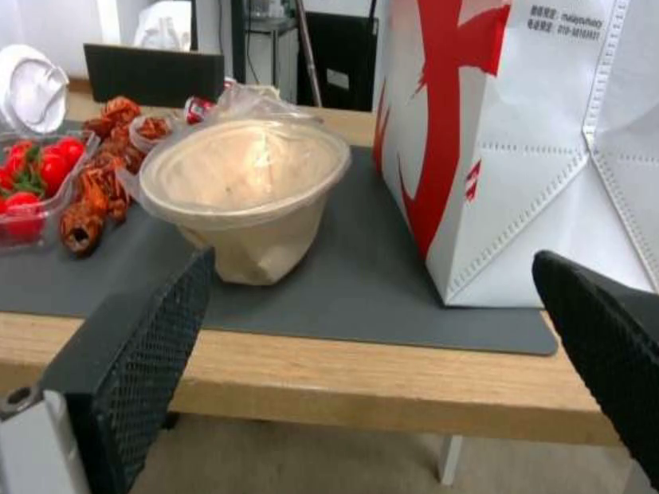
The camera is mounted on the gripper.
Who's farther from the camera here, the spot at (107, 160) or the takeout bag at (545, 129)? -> The spot at (107, 160) is farther.
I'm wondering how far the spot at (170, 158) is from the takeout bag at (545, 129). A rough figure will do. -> 28 centimetres
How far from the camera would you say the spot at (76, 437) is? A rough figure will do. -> I'd say 7 centimetres.
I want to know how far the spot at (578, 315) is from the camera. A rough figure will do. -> I'd say 10 centimetres.
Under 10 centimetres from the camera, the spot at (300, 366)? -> Nope.
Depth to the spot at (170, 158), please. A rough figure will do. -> Around 31 centimetres.
